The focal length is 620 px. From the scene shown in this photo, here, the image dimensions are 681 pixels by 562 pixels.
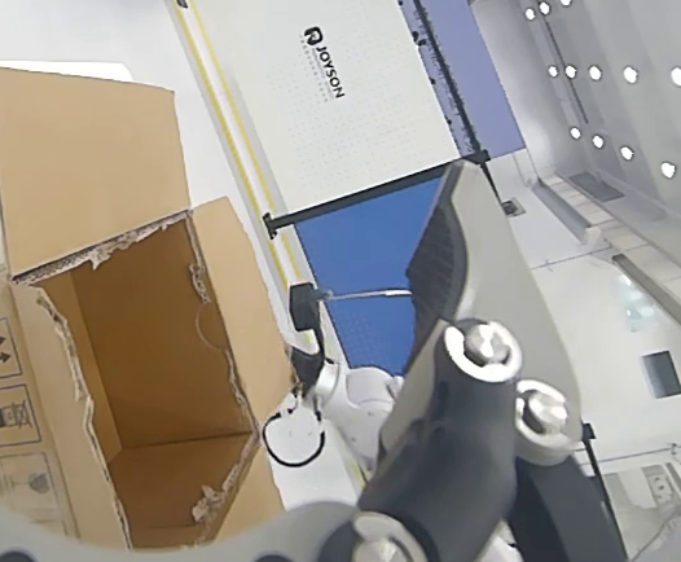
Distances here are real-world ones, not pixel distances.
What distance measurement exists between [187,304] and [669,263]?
7.376 m

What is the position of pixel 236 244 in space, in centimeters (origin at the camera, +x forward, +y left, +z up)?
(72.4, 11.5, 3.9)

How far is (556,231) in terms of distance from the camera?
7.144 metres

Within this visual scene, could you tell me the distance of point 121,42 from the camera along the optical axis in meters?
2.296

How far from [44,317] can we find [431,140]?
9.775 feet

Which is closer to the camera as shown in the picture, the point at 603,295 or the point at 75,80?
the point at 75,80

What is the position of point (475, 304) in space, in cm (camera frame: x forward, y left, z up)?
(10.5, -2.0, -0.3)

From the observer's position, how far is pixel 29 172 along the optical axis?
0.327 meters

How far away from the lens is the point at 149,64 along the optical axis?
8.305 feet

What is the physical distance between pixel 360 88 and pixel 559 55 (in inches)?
180.95

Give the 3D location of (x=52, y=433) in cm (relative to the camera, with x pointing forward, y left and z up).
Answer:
(32.5, 15.0, -8.5)

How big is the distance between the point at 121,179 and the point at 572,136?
7.378 meters

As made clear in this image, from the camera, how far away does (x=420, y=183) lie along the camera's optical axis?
3.221 metres

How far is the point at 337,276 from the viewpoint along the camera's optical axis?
343.9cm

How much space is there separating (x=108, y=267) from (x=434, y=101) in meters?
2.701

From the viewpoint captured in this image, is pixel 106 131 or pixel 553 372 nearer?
pixel 553 372

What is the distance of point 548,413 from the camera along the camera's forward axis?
97 millimetres

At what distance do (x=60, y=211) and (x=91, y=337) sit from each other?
322mm

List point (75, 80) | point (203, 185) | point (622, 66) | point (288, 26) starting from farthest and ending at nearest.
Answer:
point (622, 66) → point (288, 26) → point (203, 185) → point (75, 80)

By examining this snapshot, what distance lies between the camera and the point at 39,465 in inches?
12.91

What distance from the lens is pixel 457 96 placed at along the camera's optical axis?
10.146 ft

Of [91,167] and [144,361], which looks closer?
[91,167]

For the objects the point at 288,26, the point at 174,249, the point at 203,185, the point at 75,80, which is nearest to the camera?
the point at 75,80
